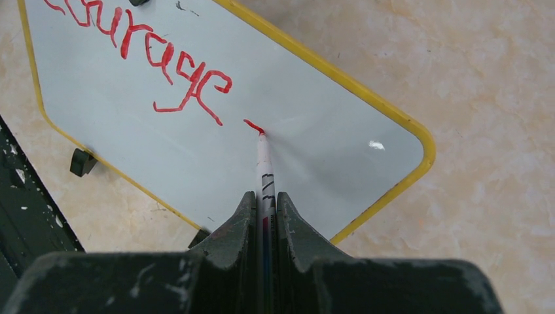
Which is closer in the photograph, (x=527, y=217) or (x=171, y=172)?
(x=171, y=172)

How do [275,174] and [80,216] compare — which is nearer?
[275,174]

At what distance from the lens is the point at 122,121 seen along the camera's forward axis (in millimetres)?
239

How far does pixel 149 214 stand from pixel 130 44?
0.621 ft

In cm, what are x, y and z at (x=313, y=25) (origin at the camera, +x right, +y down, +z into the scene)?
(4.2, -15.8, 33.4)

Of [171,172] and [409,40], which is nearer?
[171,172]

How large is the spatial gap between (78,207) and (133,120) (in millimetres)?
153

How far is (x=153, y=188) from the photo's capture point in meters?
0.28

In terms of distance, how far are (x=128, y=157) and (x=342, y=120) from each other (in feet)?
0.68

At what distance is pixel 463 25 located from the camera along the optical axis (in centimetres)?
34.4

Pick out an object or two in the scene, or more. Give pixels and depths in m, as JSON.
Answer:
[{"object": "board", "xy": [327, 163], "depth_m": 0.180}, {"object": "word", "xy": [150, 56], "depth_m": 0.189}, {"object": "white marker", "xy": [264, 171], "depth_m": 0.154}]

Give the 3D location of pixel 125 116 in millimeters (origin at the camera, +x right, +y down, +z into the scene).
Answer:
(-126, -36, 233)

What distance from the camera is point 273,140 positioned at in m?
0.19

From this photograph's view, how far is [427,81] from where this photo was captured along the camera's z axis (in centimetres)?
33.7

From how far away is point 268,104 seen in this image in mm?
174

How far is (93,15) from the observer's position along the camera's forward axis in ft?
0.62

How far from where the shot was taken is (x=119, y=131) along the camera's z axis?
249 millimetres

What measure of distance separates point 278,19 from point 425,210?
0.28 meters
